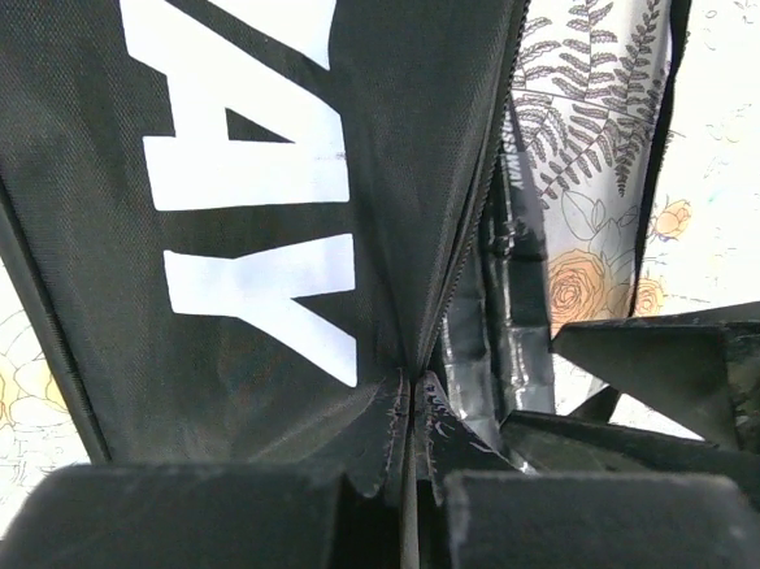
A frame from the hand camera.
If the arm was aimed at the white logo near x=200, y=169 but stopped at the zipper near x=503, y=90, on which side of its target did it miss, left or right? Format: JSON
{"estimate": "right"}

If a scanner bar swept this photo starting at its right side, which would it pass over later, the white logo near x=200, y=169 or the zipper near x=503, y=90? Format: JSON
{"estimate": "the white logo"}

